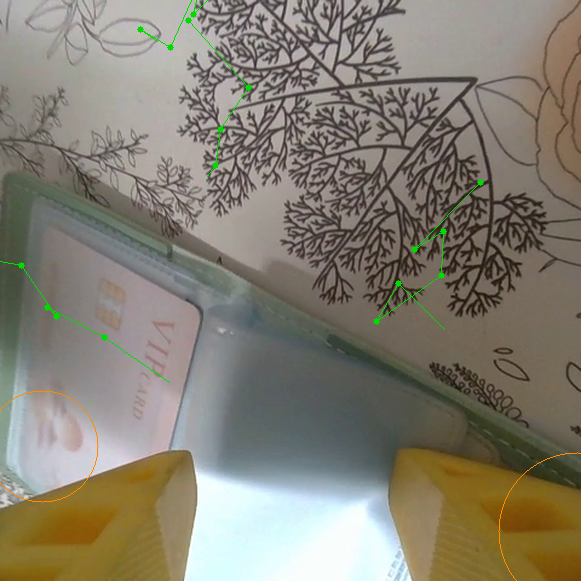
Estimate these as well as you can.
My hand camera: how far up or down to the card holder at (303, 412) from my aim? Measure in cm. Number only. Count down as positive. -0.7
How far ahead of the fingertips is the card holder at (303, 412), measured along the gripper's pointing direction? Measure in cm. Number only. 0.9
